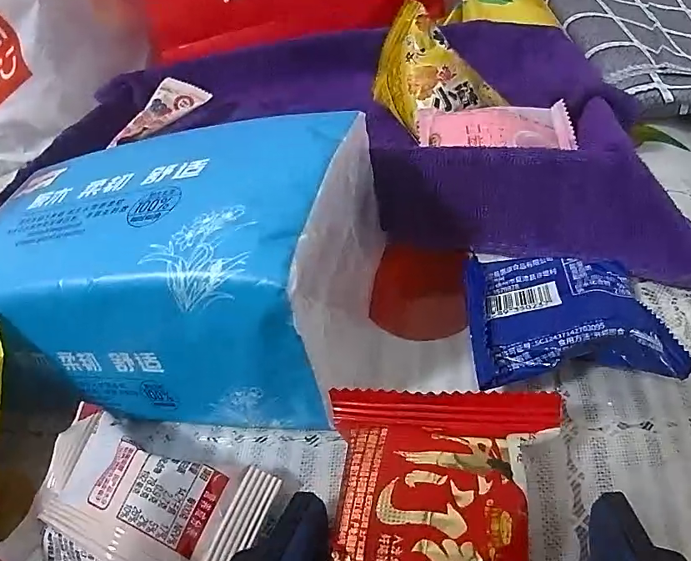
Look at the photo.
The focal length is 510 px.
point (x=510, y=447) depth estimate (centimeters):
10.6
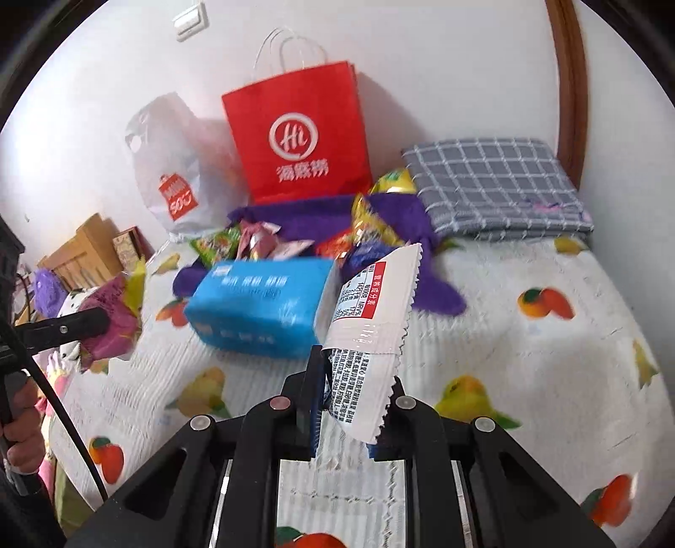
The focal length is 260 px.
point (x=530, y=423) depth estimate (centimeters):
14.9
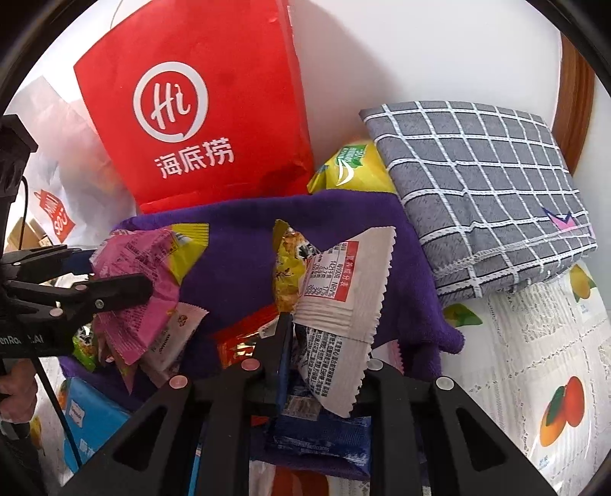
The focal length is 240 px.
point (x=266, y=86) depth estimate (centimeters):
15.1
